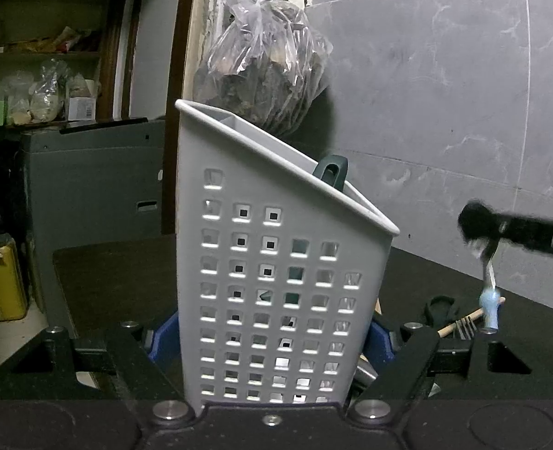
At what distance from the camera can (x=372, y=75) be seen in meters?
0.532

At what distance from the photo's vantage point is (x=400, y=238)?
0.535m

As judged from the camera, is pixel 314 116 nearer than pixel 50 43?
Yes

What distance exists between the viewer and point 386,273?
0.434 m

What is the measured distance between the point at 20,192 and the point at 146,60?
0.797 m

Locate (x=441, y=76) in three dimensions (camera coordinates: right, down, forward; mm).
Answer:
(247, -222, 441)

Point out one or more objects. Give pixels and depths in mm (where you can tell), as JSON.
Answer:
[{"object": "blue-handled utensil", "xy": [491, 308]}, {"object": "caddy", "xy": [278, 260], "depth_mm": 102}]

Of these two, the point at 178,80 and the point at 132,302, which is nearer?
the point at 132,302

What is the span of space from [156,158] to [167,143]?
0.279 metres

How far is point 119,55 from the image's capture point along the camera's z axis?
1509 millimetres

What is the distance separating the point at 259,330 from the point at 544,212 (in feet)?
1.439

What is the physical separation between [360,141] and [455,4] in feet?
0.950

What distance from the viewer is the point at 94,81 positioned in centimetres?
151.7

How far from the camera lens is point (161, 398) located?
0.061 m

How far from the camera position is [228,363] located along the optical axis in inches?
4.35

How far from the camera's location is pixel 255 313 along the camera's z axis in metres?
0.107

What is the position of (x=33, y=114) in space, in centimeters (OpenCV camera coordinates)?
(-123.4, -56.6, 137.2)

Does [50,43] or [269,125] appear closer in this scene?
[269,125]
